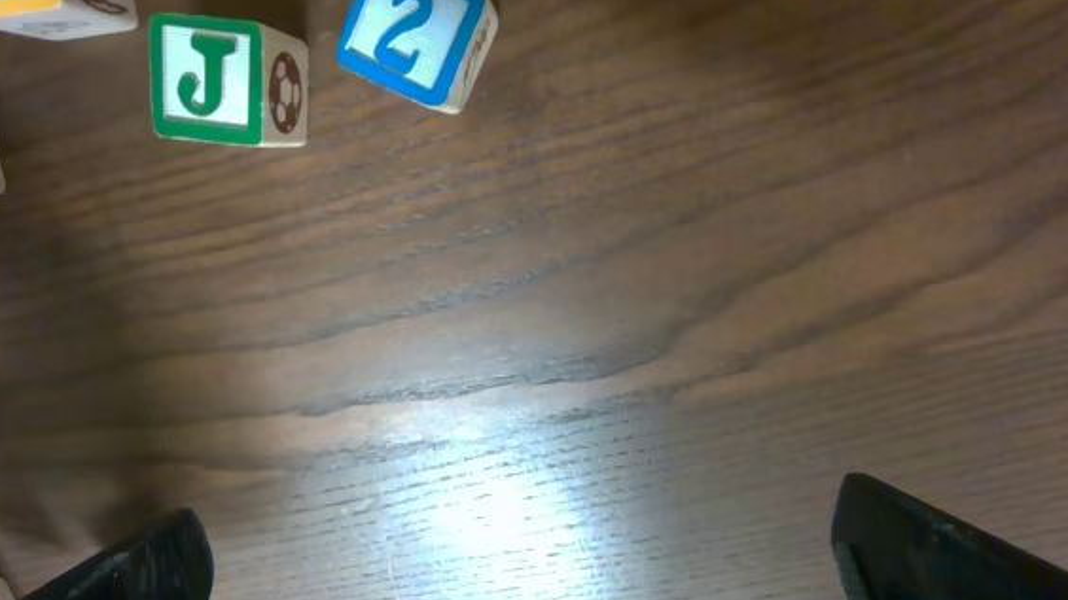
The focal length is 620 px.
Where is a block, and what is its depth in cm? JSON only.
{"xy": [228, 65], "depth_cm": 15.3}
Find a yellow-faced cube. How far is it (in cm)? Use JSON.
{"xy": [50, 10], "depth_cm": 15.4}
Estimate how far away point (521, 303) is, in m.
0.20
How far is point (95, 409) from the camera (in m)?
0.22
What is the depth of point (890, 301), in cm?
18.7
